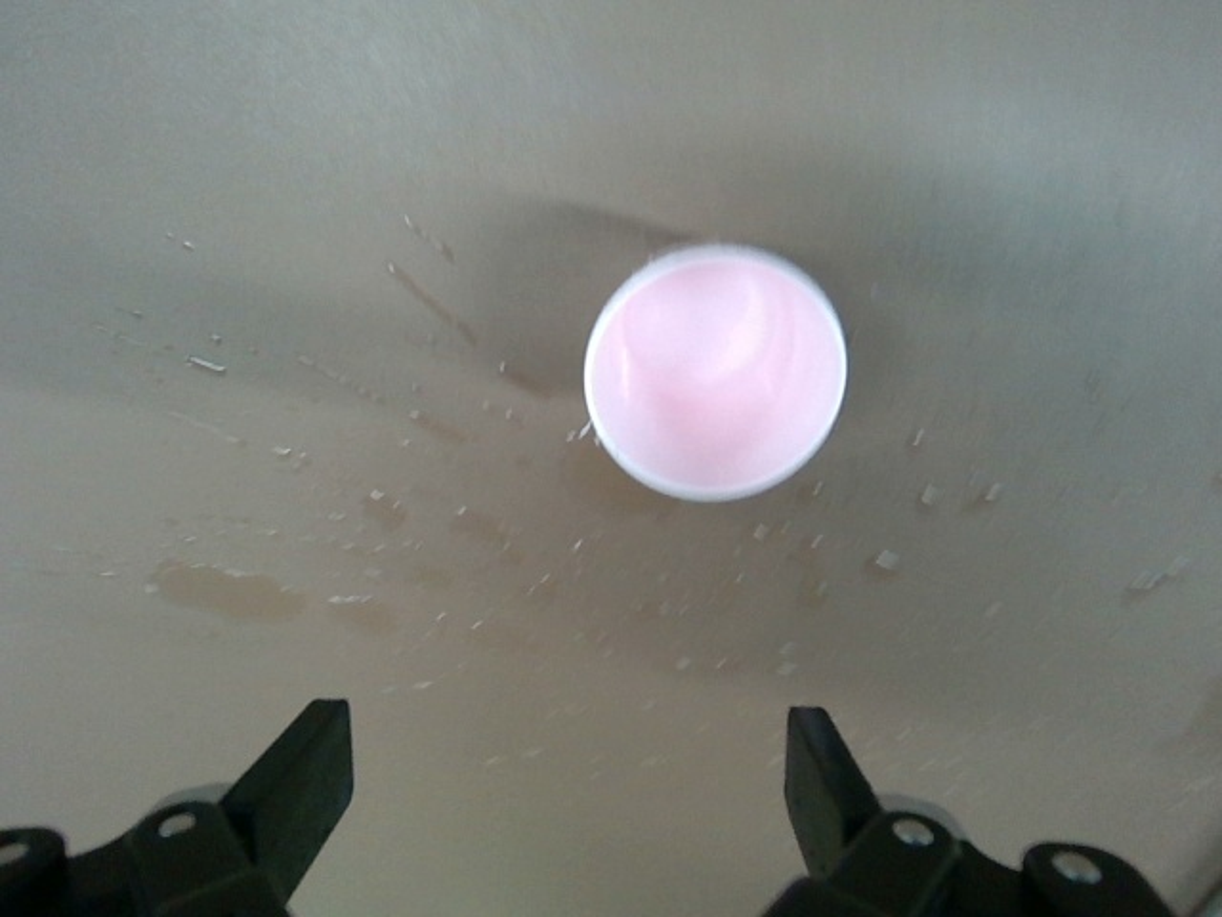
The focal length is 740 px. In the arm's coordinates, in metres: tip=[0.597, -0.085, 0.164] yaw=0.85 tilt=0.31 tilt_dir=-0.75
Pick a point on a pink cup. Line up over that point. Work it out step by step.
Pink cup: at (715, 354)
Where the gripper would land: (594, 455)
Gap right in the image ≈ 0.050 m
Gap up in the image ≈ 0.046 m
Image right, in the arm's axes = (cos(yaw), sin(yaw)) = (cos(0.85), sin(0.85)) = (0.660, 0.751)
Image up, in the arm's axes = (-sin(yaw), cos(yaw)) = (-0.751, 0.660)
Move = gap right · image right + gap up · image up = 0.050 · (0.660, 0.751) + 0.046 · (-0.751, 0.660) = (-0.002, 0.068) m
Target = tip + move = (0.597, -0.085) + (-0.002, 0.068) = (0.595, -0.017) m
Distance to move = √((-0.002)² + 0.068²) = 0.068 m
Lined up to begin with (within 0.02 m)? 0.068 ≥ 0.02, so no
